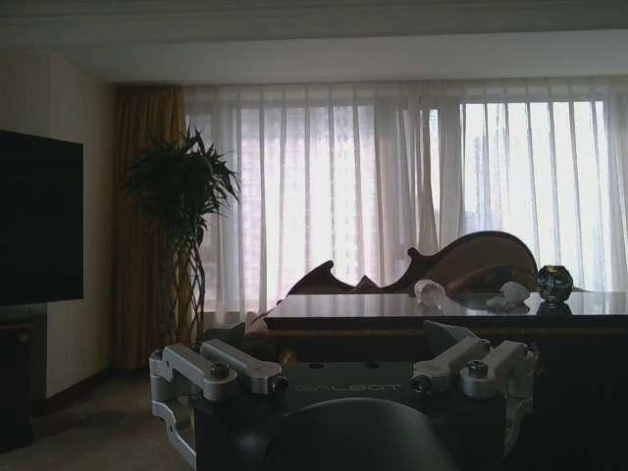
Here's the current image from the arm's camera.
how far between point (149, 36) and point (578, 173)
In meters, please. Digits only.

3.29

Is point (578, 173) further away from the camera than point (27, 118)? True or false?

True.

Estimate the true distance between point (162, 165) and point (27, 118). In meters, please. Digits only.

0.88

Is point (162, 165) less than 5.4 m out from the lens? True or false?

True.

